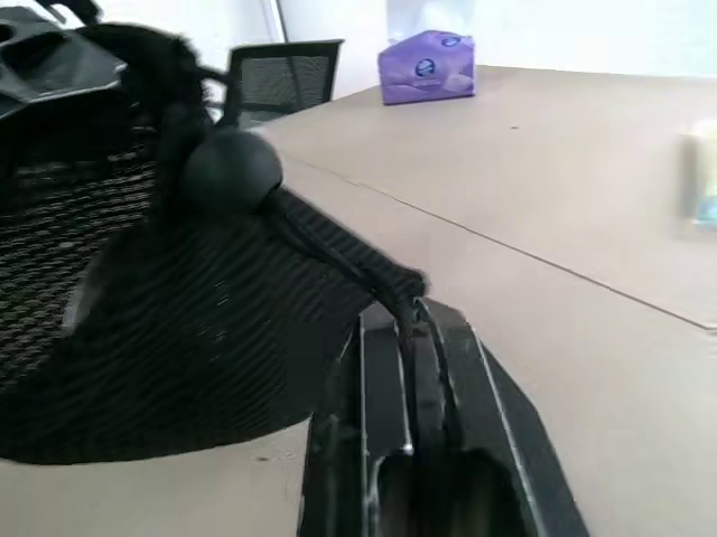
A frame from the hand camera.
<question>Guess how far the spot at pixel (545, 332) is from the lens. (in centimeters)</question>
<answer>Approx. 21.3 centimeters.</answer>
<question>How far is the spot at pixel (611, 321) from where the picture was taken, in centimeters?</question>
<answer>Approx. 21.2 centimeters.</answer>
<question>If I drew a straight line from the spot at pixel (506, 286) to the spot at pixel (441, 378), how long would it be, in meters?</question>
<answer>Approx. 0.193 meters.</answer>
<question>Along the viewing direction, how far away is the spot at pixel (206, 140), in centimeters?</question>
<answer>Approx. 9.0 centimeters.</answer>
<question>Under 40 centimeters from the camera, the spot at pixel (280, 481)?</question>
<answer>Yes.</answer>
